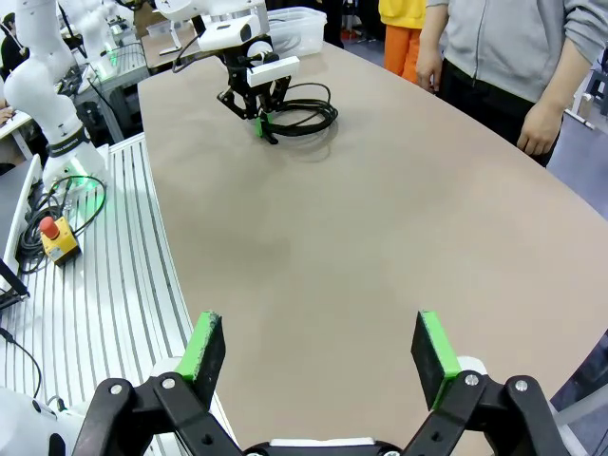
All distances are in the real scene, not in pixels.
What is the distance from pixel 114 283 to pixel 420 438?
0.66 m

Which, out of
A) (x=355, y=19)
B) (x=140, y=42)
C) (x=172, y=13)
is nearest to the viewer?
(x=172, y=13)

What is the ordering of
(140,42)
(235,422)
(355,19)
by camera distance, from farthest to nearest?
(355,19), (140,42), (235,422)

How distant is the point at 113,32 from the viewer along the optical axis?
270.4 cm

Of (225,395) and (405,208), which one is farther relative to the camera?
(405,208)

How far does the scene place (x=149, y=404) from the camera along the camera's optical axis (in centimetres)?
8.6

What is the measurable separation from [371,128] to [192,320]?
44.2cm

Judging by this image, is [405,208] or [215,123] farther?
[215,123]

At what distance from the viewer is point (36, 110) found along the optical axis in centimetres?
61.8

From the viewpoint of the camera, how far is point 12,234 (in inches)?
25.26

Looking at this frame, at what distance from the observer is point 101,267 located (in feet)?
2.04

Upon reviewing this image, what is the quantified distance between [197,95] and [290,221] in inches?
20.73

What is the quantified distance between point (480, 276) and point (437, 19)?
800 millimetres

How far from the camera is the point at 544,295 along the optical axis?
33.6cm

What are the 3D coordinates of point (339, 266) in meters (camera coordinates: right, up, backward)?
(0.040, -0.035, -0.397)

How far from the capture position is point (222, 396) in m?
0.30

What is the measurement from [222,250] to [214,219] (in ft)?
0.20

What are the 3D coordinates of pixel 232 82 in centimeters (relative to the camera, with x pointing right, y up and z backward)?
(-11.7, 24.5, -50.4)

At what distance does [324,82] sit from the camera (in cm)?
75.1

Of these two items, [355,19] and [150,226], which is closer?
[150,226]

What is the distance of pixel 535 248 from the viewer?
0.38 metres

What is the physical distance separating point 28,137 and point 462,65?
2.17 meters

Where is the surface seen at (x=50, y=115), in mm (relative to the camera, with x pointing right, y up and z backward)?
(-645, 305, -662)
